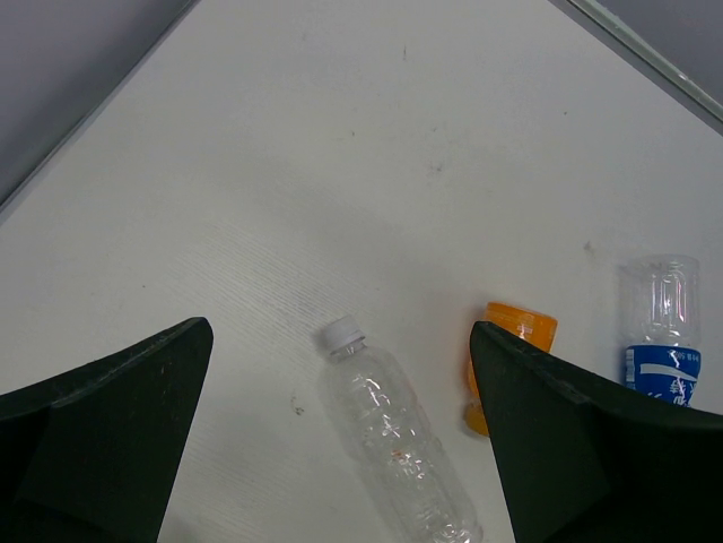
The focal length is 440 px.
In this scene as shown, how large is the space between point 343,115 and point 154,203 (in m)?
0.20

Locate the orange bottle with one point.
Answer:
(516, 329)

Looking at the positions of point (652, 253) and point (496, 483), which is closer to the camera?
point (496, 483)

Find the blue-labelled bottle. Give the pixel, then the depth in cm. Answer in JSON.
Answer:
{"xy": [665, 328], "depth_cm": 43.1}

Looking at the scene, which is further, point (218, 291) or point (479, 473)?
point (479, 473)

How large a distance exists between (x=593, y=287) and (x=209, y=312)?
392 millimetres

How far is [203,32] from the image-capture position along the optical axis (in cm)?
41.9

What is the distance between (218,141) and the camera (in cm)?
40.1

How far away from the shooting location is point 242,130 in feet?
1.34

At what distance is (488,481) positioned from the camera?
16.09 inches

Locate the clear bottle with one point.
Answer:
[395,434]

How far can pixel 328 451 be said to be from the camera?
1.241 ft

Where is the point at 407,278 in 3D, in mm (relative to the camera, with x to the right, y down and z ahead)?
(48, 0, 421)

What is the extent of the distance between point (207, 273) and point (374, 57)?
0.28m

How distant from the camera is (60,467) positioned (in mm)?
74

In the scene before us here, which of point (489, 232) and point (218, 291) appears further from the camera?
point (489, 232)

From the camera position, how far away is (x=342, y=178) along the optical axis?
42.3cm

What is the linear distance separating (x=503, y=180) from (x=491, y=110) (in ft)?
0.27

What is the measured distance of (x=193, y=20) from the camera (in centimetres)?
42.0

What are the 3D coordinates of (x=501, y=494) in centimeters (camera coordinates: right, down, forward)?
(13.5, 20.2, 40.9)
